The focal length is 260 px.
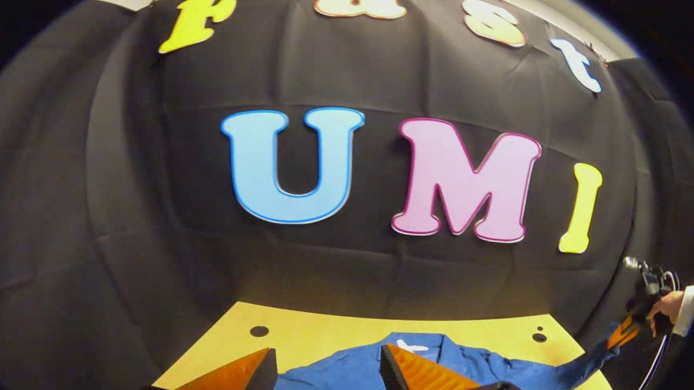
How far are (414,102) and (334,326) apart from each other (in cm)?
68.1

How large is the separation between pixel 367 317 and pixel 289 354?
0.879ft

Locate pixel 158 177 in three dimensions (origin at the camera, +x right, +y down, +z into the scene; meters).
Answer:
(-0.534, -0.085, 0.596)

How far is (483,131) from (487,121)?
0.035 metres

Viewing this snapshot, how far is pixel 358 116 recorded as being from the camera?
21.83 inches

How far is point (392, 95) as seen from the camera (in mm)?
547

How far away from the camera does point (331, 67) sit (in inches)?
21.55

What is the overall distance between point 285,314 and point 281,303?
3.9 centimetres

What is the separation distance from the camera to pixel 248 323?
0.595m

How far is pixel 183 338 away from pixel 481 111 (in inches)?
46.93

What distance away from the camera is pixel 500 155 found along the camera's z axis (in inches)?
21.30

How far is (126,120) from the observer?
21.65 inches

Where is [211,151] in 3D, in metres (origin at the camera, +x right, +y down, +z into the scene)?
(-0.337, -0.139, 0.585)

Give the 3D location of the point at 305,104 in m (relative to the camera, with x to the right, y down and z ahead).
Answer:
(-0.089, -0.242, 0.558)

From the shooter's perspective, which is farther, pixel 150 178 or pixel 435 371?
pixel 150 178

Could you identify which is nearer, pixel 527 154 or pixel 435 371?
pixel 435 371

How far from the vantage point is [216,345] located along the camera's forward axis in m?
0.475

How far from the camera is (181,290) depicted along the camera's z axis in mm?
671

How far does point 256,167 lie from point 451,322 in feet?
2.405

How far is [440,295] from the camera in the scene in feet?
2.091
